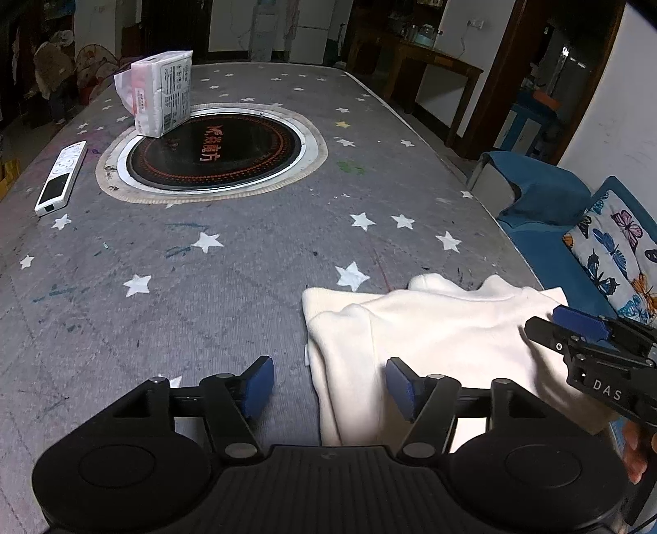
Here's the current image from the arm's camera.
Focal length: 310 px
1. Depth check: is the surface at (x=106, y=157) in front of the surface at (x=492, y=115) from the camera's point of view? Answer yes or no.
Yes
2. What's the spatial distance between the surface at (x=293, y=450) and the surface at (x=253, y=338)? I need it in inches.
5.5 inches
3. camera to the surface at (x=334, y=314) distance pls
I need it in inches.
7.0 inches
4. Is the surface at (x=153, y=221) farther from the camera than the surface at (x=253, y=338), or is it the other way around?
The surface at (x=153, y=221)
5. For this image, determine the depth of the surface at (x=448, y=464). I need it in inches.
2.1 inches
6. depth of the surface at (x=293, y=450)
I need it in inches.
2.4 inches
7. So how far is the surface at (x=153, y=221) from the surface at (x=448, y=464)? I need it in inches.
11.2 inches
